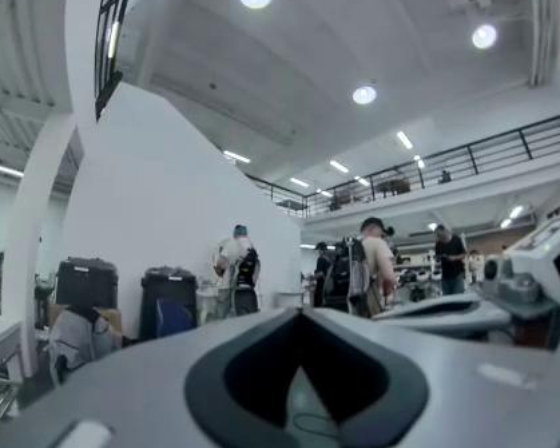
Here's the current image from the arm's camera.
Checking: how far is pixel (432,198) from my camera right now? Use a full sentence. The camera sees pixel (432,198) at a depth of 3.79 m.
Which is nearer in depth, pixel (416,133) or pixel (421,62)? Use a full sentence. When pixel (416,133) and pixel (421,62) are compared by distance to the camera, the closer is pixel (421,62).
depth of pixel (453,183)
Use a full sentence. As far as I can tell, pixel (453,183) is 3.38 m from the camera.
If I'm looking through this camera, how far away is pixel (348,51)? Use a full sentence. The distance from the camera to pixel (348,51) is 3.59 m.
